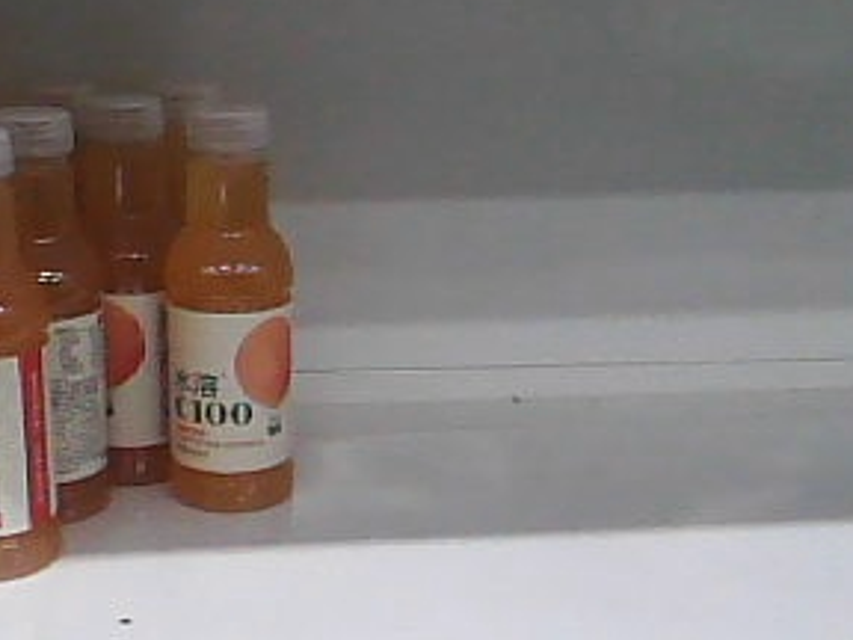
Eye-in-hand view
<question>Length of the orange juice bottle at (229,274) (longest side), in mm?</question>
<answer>Looks like 198 mm.</answer>
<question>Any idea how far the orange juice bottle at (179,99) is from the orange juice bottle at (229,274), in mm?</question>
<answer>About 116 mm, straight-line.</answer>
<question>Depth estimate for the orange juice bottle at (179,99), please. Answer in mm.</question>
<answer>Around 755 mm.</answer>
